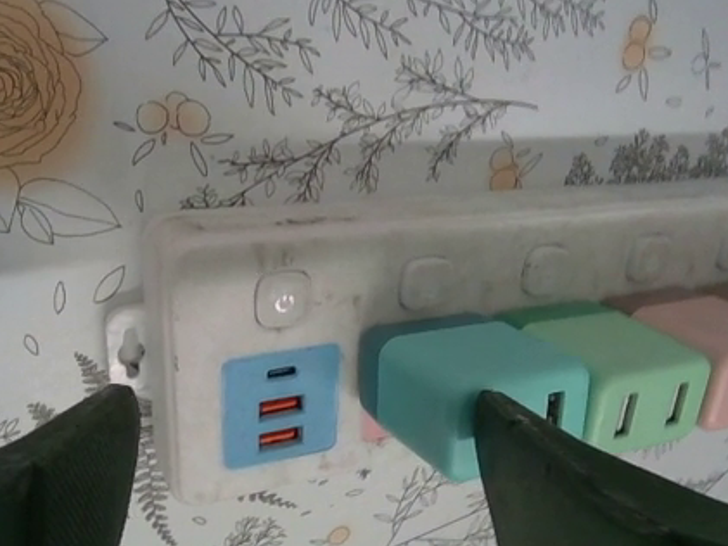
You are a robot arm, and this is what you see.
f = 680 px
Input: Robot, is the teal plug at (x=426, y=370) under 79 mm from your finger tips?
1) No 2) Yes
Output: 2
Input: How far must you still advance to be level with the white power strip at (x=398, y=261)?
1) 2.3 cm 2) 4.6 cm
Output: 2
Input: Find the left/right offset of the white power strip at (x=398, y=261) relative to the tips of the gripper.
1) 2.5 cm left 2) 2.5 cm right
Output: 2
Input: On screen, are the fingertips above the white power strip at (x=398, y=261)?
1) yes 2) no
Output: 2
